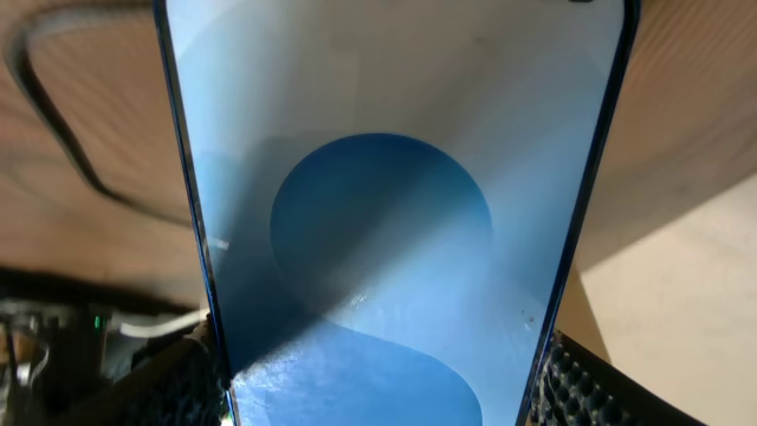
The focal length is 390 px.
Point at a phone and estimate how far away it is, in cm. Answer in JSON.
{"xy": [393, 122], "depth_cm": 6.8}
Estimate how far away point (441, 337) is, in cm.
8.5
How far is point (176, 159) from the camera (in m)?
0.23
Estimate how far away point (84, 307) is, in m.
0.43
